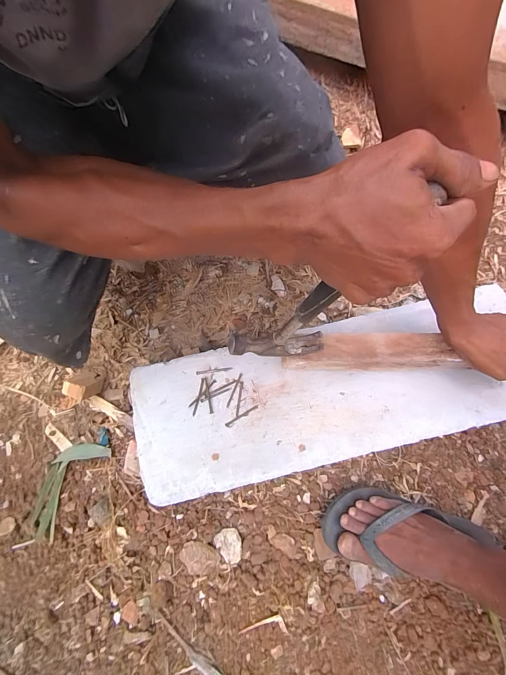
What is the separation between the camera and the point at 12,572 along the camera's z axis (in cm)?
45.8

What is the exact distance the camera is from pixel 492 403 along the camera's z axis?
41.5cm

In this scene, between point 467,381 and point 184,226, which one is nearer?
point 184,226

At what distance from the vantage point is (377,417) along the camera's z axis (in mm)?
419

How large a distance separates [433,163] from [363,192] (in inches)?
1.55

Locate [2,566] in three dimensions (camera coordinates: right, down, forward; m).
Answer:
(-0.387, 0.353, 0.459)

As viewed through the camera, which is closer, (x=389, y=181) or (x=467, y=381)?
(x=389, y=181)

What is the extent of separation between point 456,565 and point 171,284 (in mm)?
595

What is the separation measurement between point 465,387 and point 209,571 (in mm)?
467

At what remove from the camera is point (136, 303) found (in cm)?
56.4

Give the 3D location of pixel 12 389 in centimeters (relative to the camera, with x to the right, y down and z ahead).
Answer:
(-42.8, 9.3, 52.9)

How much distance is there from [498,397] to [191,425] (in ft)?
1.418

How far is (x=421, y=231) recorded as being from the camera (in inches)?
6.48

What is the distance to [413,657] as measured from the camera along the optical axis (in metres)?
0.428

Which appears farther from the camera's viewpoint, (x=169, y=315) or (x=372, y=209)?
(x=169, y=315)

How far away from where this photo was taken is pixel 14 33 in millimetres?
181

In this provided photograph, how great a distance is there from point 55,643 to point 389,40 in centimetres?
75.4

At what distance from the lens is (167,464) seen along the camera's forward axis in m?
0.412

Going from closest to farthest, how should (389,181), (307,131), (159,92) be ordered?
(389,181), (307,131), (159,92)

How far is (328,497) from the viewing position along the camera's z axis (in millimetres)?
488

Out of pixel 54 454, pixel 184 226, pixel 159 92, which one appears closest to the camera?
pixel 184 226

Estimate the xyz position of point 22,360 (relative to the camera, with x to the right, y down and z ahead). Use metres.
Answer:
(-0.417, 0.042, 0.538)

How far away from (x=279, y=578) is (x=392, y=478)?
0.235 m
